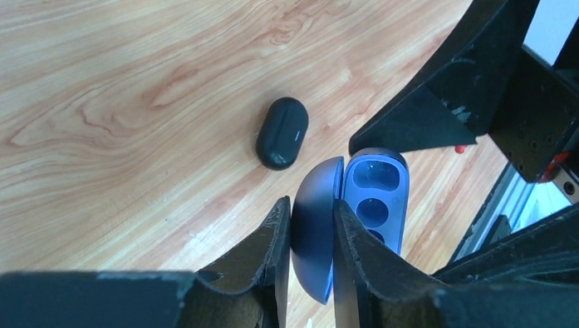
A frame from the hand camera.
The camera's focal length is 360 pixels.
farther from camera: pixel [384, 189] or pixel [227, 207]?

Pixel [227, 207]

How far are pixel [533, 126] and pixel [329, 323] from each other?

27.2 centimetres

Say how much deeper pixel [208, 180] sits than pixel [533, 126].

13.6 centimetres

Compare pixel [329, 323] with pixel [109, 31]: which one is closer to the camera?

Pixel [109, 31]

